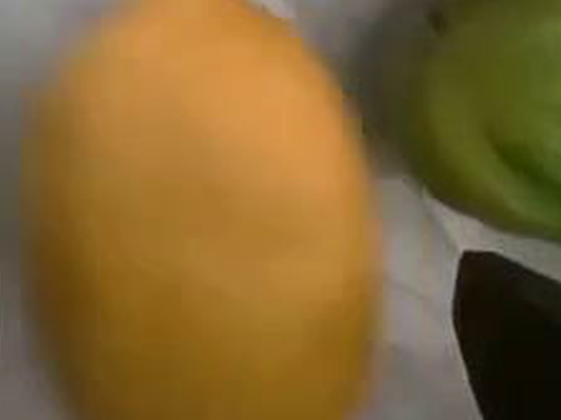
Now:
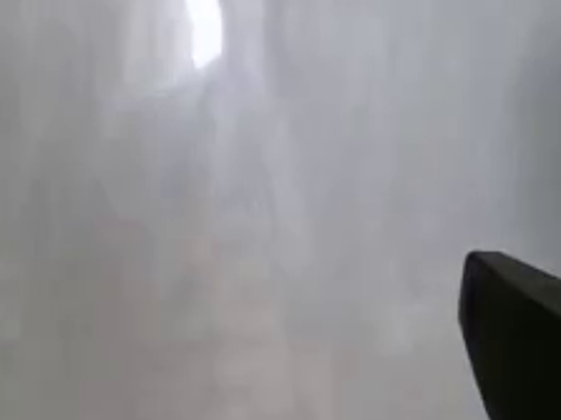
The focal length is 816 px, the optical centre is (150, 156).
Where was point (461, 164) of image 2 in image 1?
out of view
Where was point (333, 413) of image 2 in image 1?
out of view
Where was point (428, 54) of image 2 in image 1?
out of view
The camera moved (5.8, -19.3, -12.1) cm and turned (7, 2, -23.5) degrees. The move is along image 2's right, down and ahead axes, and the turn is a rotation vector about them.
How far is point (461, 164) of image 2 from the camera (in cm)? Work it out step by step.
Same point in image 1: out of view, so can't triangulate
Depth ≈ 27.5 cm
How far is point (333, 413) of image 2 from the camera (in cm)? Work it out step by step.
Same point in image 1: out of view, so can't triangulate
Depth ≈ 27.8 cm
